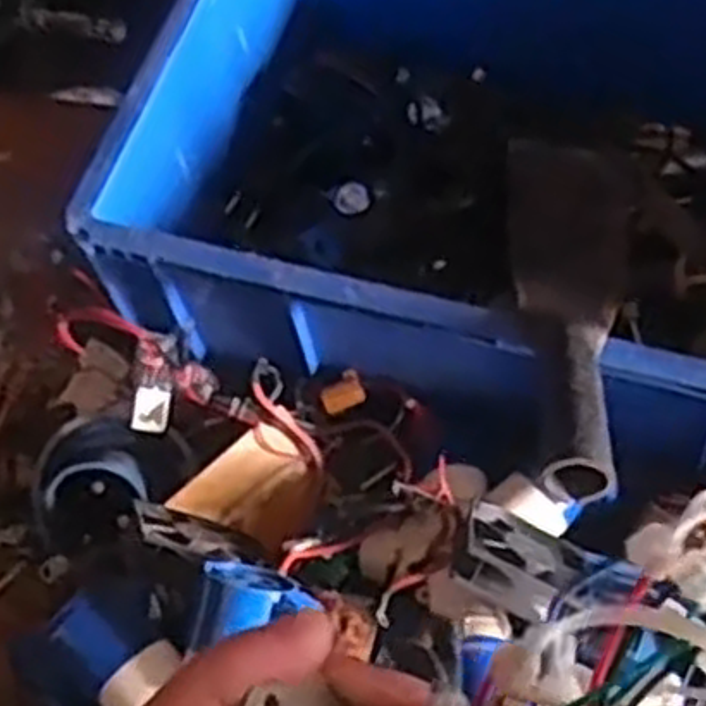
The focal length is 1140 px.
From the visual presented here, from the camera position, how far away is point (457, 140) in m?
0.87

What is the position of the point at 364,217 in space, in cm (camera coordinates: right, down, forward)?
(0.9, -10.1, 87.8)

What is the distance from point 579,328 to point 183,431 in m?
0.31

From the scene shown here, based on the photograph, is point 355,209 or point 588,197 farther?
point 355,209

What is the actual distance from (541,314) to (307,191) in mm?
315

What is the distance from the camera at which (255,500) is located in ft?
2.46

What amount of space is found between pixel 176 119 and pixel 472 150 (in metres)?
0.21

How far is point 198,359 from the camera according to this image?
2.727ft

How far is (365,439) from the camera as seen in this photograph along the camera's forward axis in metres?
0.81

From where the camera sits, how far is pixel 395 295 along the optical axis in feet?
2.28

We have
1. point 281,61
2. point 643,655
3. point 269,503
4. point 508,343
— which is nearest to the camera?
point 643,655

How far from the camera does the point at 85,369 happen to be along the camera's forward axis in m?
0.86

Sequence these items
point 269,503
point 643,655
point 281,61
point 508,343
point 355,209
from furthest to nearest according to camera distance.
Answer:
point 281,61 → point 355,209 → point 269,503 → point 508,343 → point 643,655

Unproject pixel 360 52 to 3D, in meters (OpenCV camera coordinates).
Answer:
(0.008, -0.243, 0.966)

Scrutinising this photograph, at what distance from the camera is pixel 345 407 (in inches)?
31.46

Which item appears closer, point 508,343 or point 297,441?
point 508,343

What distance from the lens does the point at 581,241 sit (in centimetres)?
71.3

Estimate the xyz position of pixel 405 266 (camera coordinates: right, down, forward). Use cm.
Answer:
(4.0, -6.5, 87.9)

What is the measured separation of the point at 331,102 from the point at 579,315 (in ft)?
1.32

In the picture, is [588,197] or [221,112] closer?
[588,197]

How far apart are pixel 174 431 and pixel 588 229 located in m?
0.31

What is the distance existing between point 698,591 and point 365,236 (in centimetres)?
69.6

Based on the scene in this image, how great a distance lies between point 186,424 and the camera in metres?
0.82
